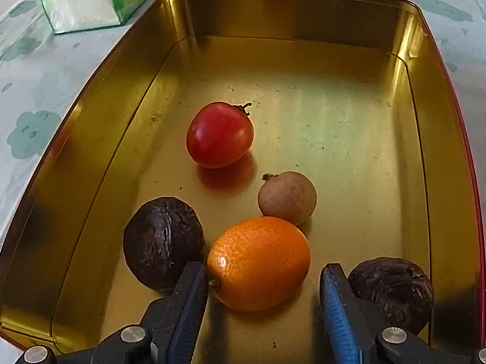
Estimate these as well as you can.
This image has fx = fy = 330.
[request] If something struck the gold tin tray seen at (369, 45) on its right as seen in the photo, would the gold tin tray seen at (369, 45) move toward the edge or the middle of the frame?
A: the middle
B: the edge
[reply] A: the middle
[request] If the gold tin tray seen at (369, 45) were knocked straight sideways toward the closer of the photo's left and right edges, which edge would it head for, right or left?
A: left
B: right
[reply] B: right
[request] If paint floods the photo upward from the bottom, does the orange kumquat stay clear of it longer than the brown longan?
A: yes
B: no
[reply] B: no
